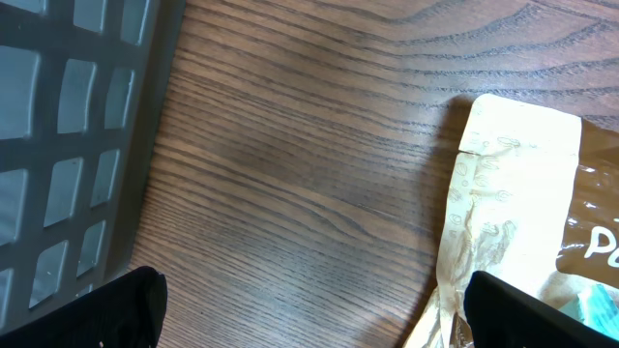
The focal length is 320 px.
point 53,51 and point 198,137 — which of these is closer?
point 53,51

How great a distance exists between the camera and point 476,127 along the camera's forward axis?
0.134 m

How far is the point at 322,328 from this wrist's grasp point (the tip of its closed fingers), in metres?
0.112

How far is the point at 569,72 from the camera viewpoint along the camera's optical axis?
0.146 meters

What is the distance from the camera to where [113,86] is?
12.4 centimetres

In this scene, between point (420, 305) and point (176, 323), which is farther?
point (176, 323)

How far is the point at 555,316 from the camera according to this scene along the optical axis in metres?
0.066

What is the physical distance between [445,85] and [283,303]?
153mm

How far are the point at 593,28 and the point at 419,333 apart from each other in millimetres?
174

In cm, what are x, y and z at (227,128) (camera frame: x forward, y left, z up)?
(17.9, 4.7, 2.7)

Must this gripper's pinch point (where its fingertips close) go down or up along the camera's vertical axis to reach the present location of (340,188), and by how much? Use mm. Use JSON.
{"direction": "up", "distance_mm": 26}

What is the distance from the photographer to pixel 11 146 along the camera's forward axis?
90 mm

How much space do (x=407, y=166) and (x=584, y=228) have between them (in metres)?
0.076

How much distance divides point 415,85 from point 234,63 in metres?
0.097

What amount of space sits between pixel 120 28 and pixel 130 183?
86 mm

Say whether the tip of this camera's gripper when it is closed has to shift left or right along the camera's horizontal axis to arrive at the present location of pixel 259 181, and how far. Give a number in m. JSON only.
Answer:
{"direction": "left", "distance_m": 0.029}

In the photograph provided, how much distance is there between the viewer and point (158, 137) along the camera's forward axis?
187mm

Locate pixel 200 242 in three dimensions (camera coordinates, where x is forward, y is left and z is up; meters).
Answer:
(0.195, 0.069, -0.042)

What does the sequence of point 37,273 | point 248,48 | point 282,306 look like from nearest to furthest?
1. point 37,273
2. point 248,48
3. point 282,306

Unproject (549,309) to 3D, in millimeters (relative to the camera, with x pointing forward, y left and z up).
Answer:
(69, -53, -30)

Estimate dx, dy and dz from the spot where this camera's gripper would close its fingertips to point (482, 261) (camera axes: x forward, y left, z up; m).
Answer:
(0.034, -0.072, -0.002)

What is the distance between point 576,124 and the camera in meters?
0.128

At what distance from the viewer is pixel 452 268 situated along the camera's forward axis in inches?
5.50

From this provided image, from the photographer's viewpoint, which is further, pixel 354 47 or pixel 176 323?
pixel 176 323

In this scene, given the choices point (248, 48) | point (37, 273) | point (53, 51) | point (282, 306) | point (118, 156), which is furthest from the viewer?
point (282, 306)

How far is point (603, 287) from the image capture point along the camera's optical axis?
0.118 metres

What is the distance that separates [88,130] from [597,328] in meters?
0.208
